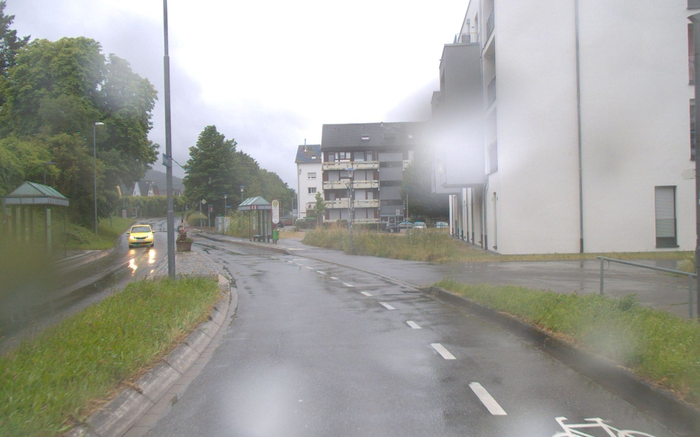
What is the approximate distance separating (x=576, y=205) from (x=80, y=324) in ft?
71.9

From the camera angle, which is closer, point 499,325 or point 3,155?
point 499,325

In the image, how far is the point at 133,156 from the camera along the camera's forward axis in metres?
52.8

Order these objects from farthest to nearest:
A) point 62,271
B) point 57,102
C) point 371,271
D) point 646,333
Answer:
point 57,102 > point 62,271 > point 371,271 > point 646,333

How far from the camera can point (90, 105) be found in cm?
4924

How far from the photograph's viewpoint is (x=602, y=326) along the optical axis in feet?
24.4

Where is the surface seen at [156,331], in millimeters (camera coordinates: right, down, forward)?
(-2164, 1207, 6846)

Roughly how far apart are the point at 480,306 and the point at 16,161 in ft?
106

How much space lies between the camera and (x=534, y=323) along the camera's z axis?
26.9ft

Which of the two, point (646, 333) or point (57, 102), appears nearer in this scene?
point (646, 333)

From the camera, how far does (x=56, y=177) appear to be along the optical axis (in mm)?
36622

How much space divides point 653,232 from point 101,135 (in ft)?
125

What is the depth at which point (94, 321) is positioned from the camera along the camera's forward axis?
24.7 ft

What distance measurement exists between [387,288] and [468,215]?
2538 cm

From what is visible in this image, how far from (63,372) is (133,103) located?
166 ft

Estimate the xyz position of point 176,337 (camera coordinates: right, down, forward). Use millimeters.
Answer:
(-2041, 1338, 7197)

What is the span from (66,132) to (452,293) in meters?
44.2

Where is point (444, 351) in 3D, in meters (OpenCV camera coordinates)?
(1.11, 1.50, 7.15)

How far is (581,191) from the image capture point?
25.0m

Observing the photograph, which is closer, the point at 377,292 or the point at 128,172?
the point at 377,292

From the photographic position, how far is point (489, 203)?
29304mm

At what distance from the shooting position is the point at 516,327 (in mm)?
8785

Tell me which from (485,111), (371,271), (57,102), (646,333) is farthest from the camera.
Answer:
(57,102)
